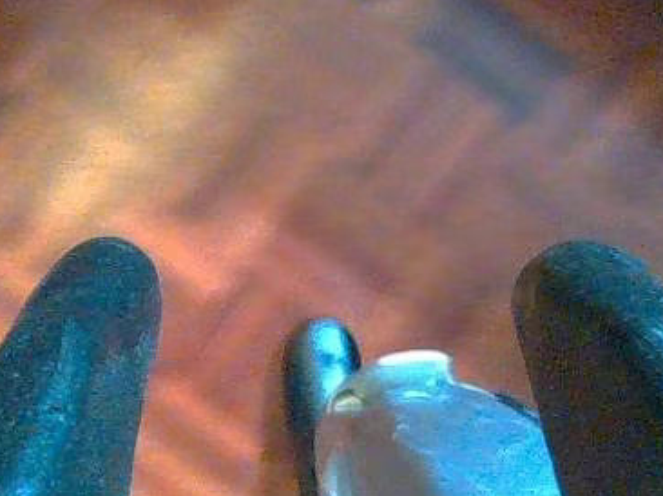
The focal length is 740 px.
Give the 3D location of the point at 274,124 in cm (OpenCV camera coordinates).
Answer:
(-5.5, -11.7, 68.5)

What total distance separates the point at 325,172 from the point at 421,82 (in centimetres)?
12.6

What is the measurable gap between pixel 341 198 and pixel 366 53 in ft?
0.461

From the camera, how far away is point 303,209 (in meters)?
0.687

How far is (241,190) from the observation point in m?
0.684

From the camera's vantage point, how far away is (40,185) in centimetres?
68.5

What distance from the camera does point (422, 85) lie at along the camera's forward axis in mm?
697

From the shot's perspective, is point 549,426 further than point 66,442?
Yes

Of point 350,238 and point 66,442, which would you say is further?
point 350,238

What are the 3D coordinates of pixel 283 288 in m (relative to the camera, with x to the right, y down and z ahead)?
(-0.047, 0.039, 0.690)

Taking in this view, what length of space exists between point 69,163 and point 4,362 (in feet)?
2.177

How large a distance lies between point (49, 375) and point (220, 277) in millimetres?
627

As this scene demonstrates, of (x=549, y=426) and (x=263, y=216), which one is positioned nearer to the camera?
(x=549, y=426)

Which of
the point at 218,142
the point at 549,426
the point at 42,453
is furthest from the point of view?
the point at 218,142

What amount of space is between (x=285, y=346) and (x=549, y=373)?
608mm

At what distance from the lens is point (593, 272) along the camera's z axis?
91 mm

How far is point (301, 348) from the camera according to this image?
0.653m

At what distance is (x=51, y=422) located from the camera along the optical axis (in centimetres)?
6.1

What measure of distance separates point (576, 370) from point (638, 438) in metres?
0.015

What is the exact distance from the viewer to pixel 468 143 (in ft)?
2.297

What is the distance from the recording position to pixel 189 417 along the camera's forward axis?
691mm

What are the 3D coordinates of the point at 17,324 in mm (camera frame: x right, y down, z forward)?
(-32, 8, 72)

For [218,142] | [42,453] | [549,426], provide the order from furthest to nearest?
[218,142]
[549,426]
[42,453]
